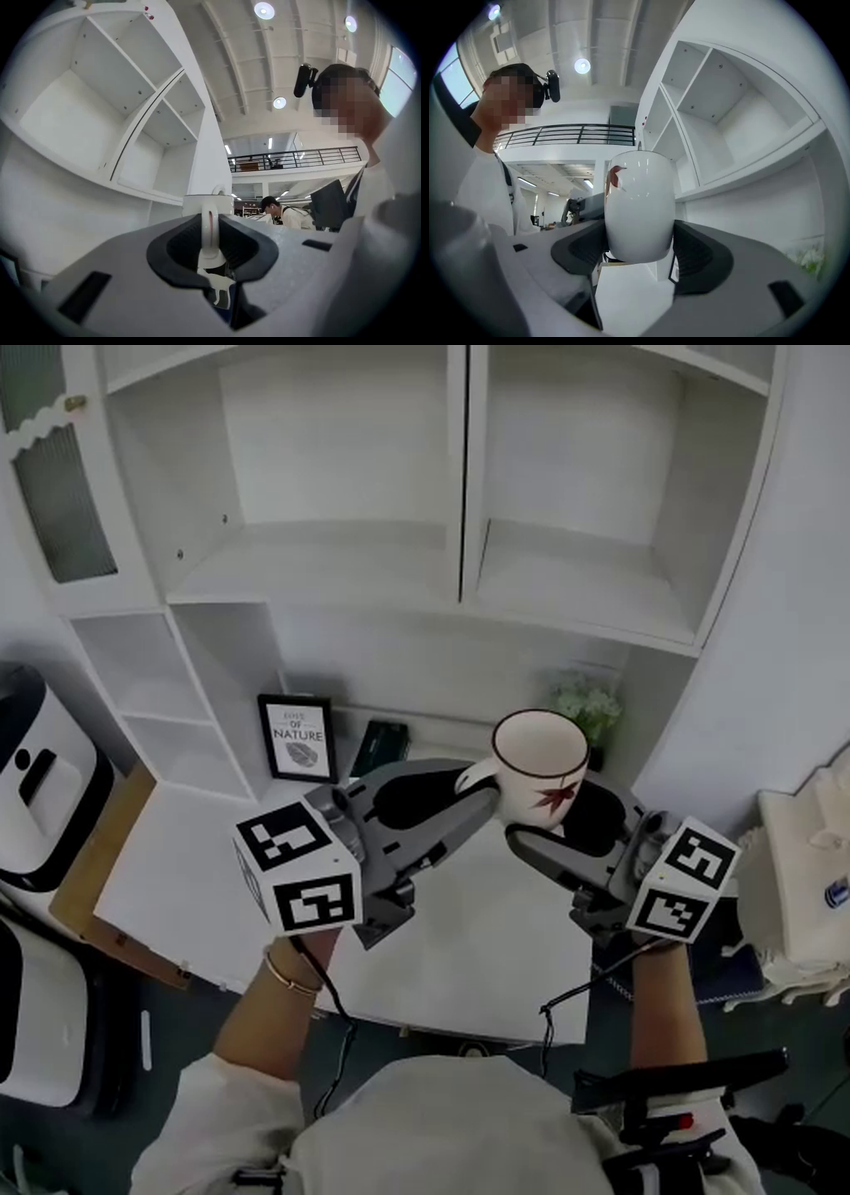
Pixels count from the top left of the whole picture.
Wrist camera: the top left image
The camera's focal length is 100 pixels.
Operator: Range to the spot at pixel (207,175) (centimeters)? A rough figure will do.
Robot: It's about 113 centimeters away.
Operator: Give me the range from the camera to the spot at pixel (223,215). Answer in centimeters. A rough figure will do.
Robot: 10 centimeters or so.
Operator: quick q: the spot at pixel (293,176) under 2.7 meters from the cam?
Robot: no
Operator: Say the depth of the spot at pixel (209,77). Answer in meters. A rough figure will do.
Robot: Estimated at 4.05 meters.
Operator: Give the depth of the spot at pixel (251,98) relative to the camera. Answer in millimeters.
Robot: The spot at pixel (251,98) sits about 4767 millimeters away.
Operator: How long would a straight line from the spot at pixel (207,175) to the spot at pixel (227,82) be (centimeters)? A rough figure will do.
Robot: That's roughly 554 centimeters.
